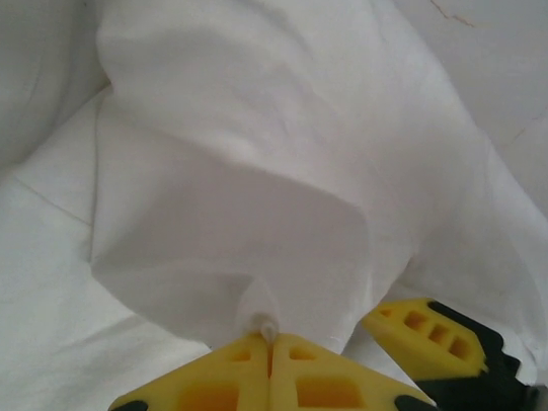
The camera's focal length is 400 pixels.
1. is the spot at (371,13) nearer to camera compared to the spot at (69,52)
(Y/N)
N
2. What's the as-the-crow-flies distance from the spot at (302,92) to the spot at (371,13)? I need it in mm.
51
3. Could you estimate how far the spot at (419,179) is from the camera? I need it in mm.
238
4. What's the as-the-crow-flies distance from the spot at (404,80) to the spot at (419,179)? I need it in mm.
62
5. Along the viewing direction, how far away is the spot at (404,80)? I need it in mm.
204
